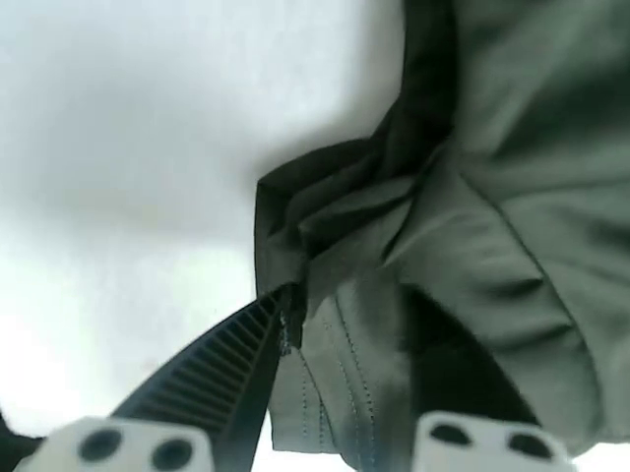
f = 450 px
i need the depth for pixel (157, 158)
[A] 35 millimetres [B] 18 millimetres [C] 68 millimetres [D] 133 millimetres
[D]
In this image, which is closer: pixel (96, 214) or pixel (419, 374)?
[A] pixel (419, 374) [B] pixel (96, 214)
[A]
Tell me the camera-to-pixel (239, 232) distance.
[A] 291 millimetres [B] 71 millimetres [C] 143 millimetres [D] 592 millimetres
[C]
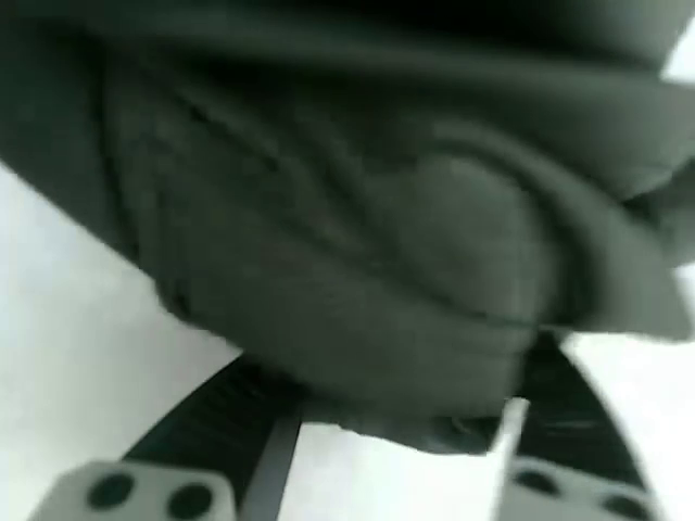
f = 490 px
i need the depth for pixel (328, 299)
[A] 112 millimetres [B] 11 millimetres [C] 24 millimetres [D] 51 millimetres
[A]
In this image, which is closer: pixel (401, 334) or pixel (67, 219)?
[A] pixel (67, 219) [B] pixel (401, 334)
[B]
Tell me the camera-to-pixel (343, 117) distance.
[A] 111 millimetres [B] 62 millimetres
[A]
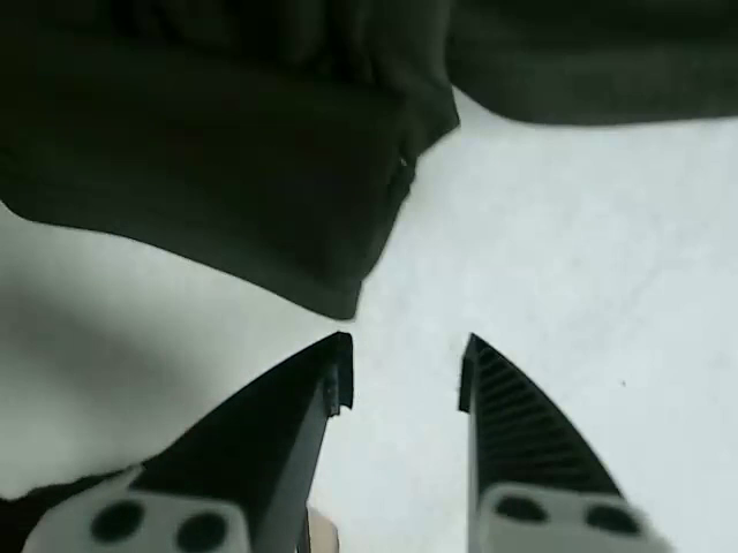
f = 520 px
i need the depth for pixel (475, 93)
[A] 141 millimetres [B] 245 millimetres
[A]
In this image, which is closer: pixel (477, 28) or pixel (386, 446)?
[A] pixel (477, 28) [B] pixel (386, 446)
[A]
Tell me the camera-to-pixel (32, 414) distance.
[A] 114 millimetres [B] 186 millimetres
[B]
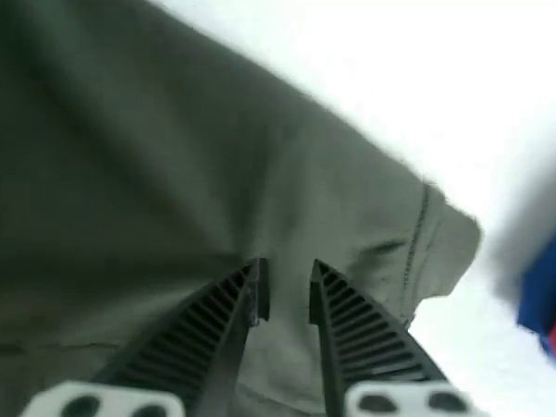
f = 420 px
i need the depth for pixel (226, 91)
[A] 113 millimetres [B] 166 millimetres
[B]
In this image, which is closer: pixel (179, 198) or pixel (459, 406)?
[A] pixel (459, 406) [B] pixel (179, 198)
[A]
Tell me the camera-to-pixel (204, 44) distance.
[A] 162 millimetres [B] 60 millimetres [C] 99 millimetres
[A]
